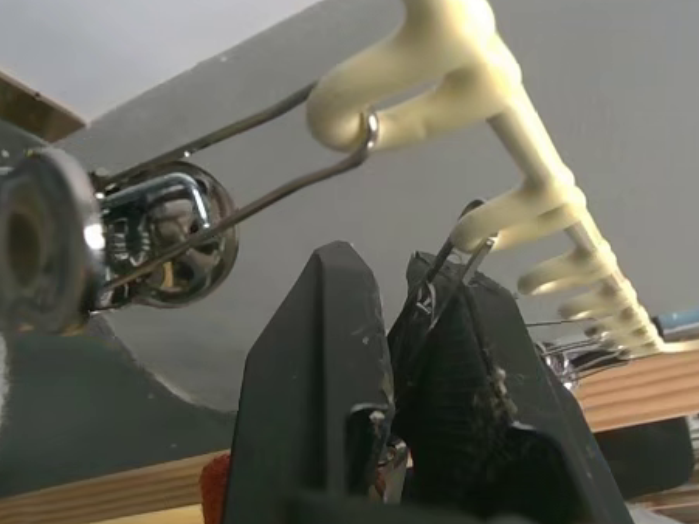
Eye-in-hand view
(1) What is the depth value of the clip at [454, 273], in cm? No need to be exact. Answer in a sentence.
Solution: The picture puts the clip at [454, 273] at a depth of 8 cm.
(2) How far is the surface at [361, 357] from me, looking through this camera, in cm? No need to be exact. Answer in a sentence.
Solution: From where the picture was taken, the surface at [361, 357] is about 7 cm away.
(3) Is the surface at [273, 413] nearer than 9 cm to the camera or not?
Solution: Yes
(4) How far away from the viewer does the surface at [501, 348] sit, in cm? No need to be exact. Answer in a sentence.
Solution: Looking through the camera, the surface at [501, 348] is about 7 cm away.
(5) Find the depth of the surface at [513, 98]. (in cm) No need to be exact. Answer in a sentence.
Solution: The picture puts the surface at [513, 98] at a depth of 8 cm.
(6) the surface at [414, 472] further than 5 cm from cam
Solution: Yes
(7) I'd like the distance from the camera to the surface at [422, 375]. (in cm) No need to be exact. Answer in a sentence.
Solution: Looking through the camera, the surface at [422, 375] is about 8 cm away.
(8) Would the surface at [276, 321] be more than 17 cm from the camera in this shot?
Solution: No
